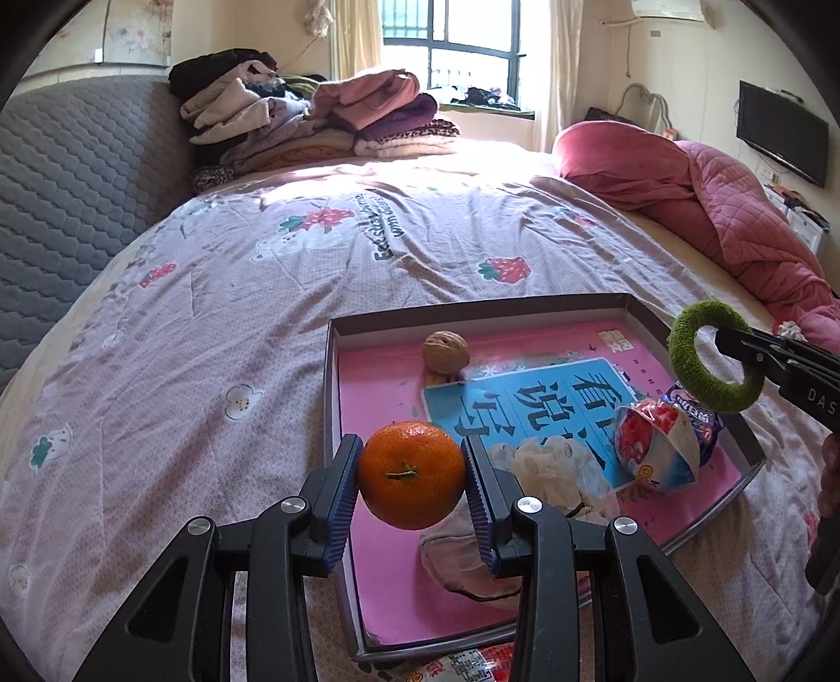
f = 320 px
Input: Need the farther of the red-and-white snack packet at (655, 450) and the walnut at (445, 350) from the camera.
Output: walnut
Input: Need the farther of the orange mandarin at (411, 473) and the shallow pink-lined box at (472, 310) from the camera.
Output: shallow pink-lined box
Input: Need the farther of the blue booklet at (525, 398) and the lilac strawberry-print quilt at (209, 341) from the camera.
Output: lilac strawberry-print quilt
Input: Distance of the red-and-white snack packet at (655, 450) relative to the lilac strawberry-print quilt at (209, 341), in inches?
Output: 14.0
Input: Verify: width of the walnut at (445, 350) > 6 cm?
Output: No
